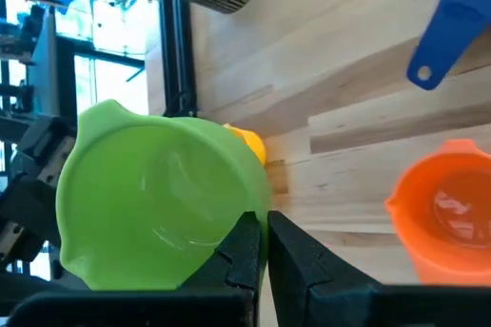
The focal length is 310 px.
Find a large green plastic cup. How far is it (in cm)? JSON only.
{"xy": [164, 177], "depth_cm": 14.3}
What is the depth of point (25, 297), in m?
0.19
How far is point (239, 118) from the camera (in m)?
0.46
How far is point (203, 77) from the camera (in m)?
0.52
